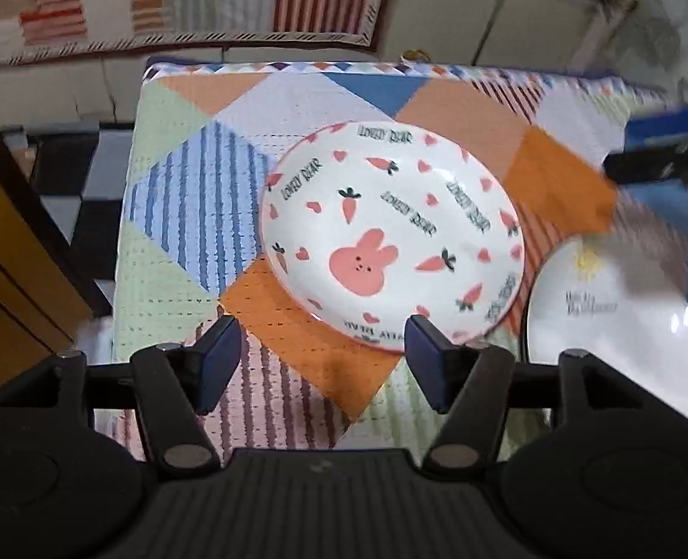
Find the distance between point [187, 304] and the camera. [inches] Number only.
11.7

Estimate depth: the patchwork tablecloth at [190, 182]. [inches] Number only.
13.6

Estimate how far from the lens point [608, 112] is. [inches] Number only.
19.7

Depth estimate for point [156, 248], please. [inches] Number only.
12.3

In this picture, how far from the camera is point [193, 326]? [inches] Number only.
11.5

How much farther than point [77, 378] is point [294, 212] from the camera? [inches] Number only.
9.9

